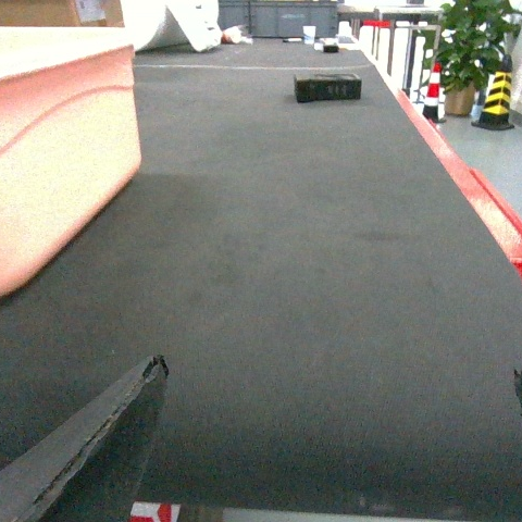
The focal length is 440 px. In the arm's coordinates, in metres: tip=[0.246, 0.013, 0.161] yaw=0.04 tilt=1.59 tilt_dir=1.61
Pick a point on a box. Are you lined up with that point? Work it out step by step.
Box: pixel (42, 147)
Spot straight below the gripper: below the picture
Gap right in the picture ≈ -0.185 m
Gap up in the picture ≈ 0.212 m
Picture right, in the arm's axes = (cos(yaw), sin(yaw)) = (cos(0.04), sin(0.04)) = (0.999, 0.040)
Picture up, in the arm's axes = (-sin(yaw), cos(yaw)) = (-0.040, 0.999)
Move = gap right × picture right + gap up × picture up = -0.185 × (0.999, 0.040) + 0.212 × (-0.040, 0.999) = (-0.193, 0.204) m
Goal = tip + move = (0.246, 0.013) + (-0.193, 0.204) = (0.053, 0.217) m
Length of the move = √((-0.193)² + 0.204²) = 0.281 m
Lined up (within 0.02 m)? 0.281 ≥ 0.02, so no
